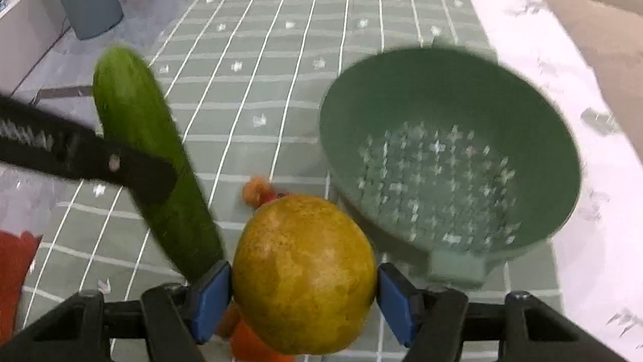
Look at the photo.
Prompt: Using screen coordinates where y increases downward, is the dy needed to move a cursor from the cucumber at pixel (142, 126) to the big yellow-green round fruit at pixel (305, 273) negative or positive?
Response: Positive.

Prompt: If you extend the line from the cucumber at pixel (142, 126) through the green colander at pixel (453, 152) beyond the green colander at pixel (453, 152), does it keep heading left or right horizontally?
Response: Right.

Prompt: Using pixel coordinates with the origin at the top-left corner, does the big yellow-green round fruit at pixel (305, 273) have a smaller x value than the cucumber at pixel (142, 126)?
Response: No.

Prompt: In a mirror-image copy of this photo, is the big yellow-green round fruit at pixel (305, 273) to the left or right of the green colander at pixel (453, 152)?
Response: Right.

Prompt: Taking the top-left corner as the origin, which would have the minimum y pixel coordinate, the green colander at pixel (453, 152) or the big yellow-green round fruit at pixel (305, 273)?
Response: The green colander.

